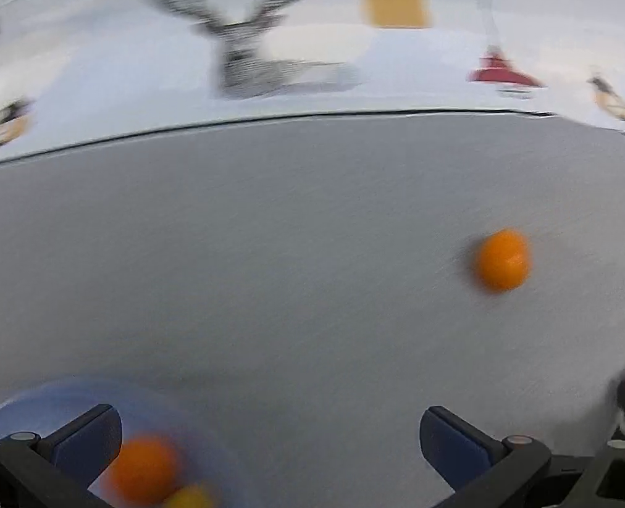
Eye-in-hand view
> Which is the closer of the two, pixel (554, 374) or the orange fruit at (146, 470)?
the orange fruit at (146, 470)
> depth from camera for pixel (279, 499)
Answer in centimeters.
20.7 centimeters
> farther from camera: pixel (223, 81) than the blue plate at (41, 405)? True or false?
true
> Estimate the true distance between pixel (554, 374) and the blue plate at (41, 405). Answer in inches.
11.6 inches
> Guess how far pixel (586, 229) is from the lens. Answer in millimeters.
299 millimeters
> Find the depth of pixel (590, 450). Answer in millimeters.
217 millimeters
